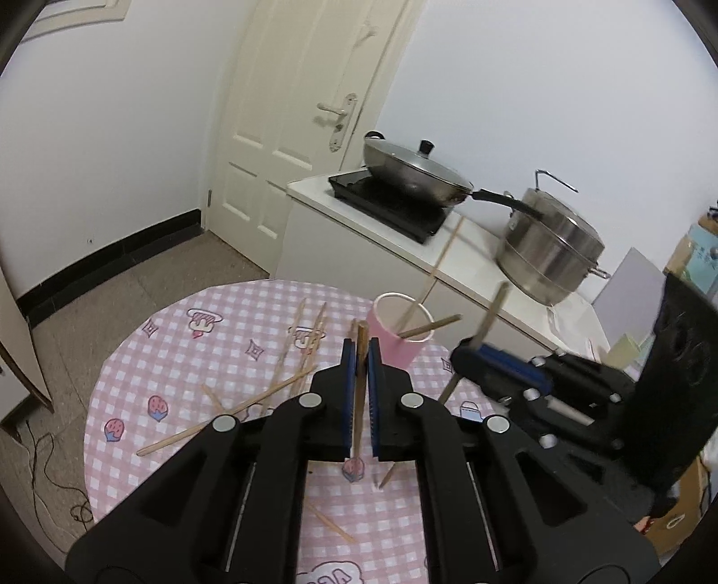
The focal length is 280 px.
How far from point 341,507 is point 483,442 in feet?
0.824

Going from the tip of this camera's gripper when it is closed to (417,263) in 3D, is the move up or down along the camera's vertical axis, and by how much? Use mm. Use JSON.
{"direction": "up", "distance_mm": 62}

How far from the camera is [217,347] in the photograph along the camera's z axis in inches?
12.50

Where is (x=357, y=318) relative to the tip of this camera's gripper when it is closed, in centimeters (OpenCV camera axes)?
(-0.7, 3.3, 32.0)

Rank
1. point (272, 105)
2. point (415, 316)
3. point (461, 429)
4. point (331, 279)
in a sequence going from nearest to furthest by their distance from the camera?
1. point (461, 429)
2. point (415, 316)
3. point (331, 279)
4. point (272, 105)

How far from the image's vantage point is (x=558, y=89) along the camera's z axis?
58.4 cm

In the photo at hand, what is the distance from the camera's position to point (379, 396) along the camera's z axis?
81 mm

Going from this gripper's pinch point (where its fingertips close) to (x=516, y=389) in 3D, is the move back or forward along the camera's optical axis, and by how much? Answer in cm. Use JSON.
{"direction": "back", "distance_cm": 1.8}

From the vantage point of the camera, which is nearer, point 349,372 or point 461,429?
point 461,429

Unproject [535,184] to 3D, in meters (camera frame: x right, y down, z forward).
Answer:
(0.588, -0.314, 0.772)

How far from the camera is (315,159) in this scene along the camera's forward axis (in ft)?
3.593

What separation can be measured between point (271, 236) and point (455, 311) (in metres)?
1.102

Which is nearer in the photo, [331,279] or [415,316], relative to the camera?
[415,316]

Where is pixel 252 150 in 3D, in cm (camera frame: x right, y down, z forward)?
(-54.4, -63.5, 121.4)

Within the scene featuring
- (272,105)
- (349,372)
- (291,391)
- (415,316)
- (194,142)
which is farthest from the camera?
(194,142)

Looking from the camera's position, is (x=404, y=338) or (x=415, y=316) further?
(x=415, y=316)

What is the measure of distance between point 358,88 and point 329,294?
0.848 metres

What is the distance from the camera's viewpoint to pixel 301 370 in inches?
13.35

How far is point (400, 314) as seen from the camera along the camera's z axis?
1.196 feet

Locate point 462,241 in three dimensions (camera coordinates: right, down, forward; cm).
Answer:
(27.9, -10.0, 73.2)

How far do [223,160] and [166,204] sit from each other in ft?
1.447

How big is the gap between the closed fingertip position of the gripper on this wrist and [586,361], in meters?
0.149

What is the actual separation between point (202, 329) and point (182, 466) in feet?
1.082

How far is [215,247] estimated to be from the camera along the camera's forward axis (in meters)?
1.526

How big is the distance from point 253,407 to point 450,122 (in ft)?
3.161

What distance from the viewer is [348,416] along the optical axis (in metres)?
0.075

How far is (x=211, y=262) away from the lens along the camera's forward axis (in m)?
1.416
